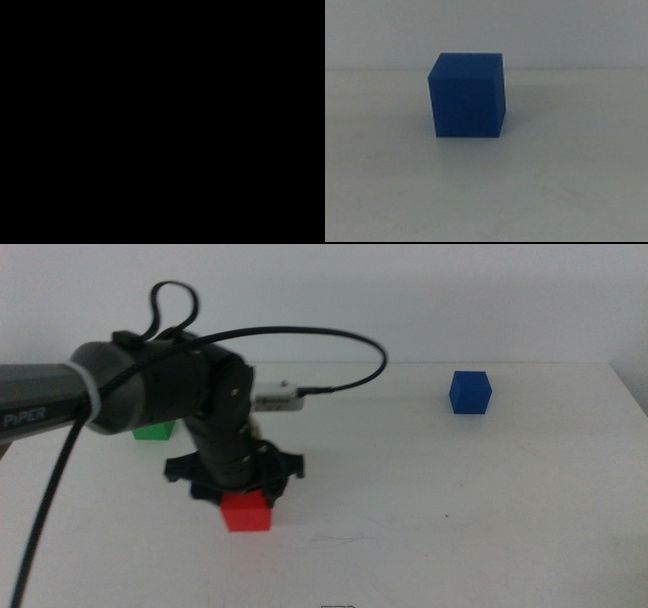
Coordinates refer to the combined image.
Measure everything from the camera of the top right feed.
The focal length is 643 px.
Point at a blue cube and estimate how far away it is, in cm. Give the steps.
Position in the image: (467, 94)
Edge pixels: (466, 53), (466, 137)
Apparent size = 137 - 53 = 84 px
Physical size ≈ 6.8 cm
Distance from the camera = focal length · physical size / apparent size = 643 · 6.8 / 84 = 52.1 cm
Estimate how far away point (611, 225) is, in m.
0.415
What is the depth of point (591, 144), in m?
0.507
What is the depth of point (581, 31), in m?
0.626
